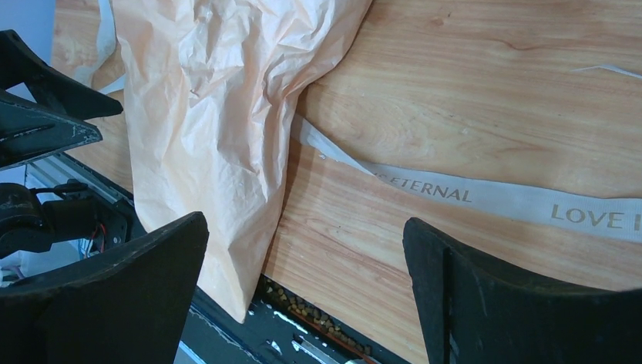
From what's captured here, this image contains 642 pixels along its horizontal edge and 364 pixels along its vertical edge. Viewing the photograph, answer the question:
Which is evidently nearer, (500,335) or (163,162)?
(500,335)

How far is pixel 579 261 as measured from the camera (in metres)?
0.207

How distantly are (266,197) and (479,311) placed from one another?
0.231 meters

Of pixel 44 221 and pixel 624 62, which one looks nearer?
pixel 624 62

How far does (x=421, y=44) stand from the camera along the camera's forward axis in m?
0.252

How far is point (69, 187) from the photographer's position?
0.546 meters

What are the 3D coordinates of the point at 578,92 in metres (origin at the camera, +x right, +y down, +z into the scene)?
(0.159, -0.056, 0.204)

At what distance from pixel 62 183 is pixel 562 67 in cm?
74.4

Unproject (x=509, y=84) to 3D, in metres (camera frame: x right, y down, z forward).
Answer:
(0.127, -0.066, 0.223)

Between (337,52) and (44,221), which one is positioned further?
(44,221)

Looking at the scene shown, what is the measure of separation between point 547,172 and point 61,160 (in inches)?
28.88

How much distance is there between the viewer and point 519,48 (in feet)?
0.717

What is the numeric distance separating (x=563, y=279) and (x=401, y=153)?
13.4cm

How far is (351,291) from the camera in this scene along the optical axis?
0.961 ft

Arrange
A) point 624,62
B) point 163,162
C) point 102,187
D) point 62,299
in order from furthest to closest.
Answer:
point 102,187 > point 163,162 > point 624,62 > point 62,299

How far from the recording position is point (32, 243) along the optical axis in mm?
424

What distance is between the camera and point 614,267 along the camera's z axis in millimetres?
199

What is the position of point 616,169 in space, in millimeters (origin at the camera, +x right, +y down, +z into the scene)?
(175, -8, 196)

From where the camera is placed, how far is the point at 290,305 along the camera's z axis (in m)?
0.342

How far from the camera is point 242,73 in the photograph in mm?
271

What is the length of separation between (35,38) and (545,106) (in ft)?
2.738

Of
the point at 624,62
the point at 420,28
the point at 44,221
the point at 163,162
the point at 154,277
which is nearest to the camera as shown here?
the point at 154,277

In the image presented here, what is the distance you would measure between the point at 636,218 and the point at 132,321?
25.6 cm
